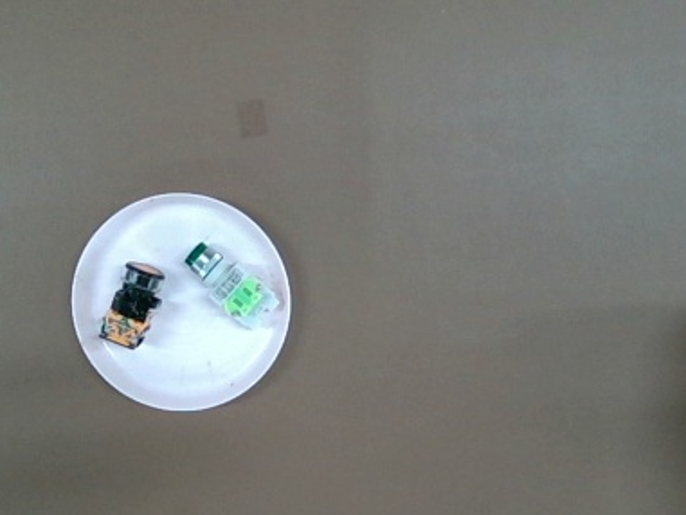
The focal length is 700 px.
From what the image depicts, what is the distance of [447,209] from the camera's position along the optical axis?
609mm

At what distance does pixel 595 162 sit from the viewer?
2.023 ft

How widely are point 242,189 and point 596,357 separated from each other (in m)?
0.341

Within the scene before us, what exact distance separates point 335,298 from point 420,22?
24.1 centimetres

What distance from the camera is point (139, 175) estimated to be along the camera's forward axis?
588 mm

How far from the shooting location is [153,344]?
0.595 m

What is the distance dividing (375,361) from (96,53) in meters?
0.354

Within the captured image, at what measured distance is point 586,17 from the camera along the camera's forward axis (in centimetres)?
61.0

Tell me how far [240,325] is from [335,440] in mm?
132

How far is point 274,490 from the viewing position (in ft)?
1.994

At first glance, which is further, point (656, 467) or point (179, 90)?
point (656, 467)

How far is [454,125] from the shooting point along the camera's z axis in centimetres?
60.6

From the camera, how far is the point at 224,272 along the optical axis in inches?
22.47

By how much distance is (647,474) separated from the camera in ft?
2.074

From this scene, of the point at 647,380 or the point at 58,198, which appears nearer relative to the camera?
the point at 58,198

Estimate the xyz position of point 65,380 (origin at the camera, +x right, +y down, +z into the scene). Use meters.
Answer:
(-0.244, 0.108, 0.590)

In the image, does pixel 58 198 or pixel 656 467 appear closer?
pixel 58 198

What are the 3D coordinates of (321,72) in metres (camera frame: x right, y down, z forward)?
(-0.019, -0.155, 0.596)

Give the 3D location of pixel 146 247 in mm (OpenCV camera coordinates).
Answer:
(-169, -8, 589)

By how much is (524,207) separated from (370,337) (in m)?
0.172

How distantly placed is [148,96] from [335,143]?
0.163m
